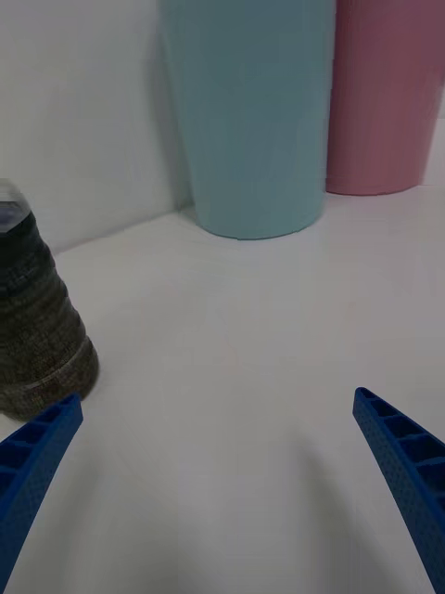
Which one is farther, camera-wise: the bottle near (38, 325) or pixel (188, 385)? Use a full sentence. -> For the bottle near (38, 325) versus pixel (188, 385), the deeper object is pixel (188, 385).
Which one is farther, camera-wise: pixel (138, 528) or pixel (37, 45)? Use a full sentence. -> For pixel (138, 528) versus pixel (37, 45), the deeper object is pixel (37, 45).
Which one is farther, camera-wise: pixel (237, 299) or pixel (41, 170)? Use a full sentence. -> For pixel (237, 299) versus pixel (41, 170), the deeper object is pixel (41, 170).
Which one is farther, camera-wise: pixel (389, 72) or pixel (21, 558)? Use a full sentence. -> For pixel (389, 72) versus pixel (21, 558), the deeper object is pixel (389, 72).
